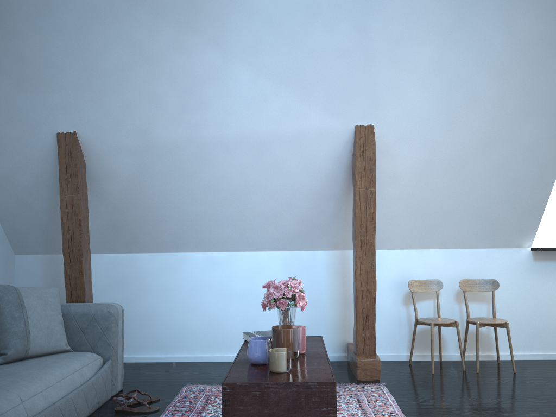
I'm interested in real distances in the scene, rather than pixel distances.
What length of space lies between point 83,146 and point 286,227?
1734 mm

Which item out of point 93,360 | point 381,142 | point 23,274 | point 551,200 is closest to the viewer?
point 93,360

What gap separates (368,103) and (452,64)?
1.98 feet

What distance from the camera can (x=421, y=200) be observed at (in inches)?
154

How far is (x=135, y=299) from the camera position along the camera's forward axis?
14.0 feet

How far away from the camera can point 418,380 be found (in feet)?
11.5

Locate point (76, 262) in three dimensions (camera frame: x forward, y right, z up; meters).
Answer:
(3.67, -1.54, -0.41)

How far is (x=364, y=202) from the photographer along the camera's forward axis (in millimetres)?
3566

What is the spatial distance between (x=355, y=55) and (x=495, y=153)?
53.3 inches

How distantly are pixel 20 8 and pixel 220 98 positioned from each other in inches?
54.3

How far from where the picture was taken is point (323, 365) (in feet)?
6.66

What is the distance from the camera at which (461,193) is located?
3.86 metres

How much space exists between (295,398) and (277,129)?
7.20 feet

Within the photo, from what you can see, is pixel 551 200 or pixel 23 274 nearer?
pixel 23 274

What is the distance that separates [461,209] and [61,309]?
10.3 feet

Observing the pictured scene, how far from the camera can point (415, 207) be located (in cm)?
395

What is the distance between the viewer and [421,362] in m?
4.07

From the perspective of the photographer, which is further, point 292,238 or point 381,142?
point 292,238

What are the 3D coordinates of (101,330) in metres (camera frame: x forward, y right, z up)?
(3.23, -1.18, -0.82)

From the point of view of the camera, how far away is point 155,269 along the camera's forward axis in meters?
4.28

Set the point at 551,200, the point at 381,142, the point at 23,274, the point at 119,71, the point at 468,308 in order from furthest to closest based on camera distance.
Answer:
the point at 551,200, the point at 23,274, the point at 468,308, the point at 381,142, the point at 119,71

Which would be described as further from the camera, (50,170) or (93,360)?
(50,170)

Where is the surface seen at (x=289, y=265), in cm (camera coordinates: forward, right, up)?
(424, 10, -50)
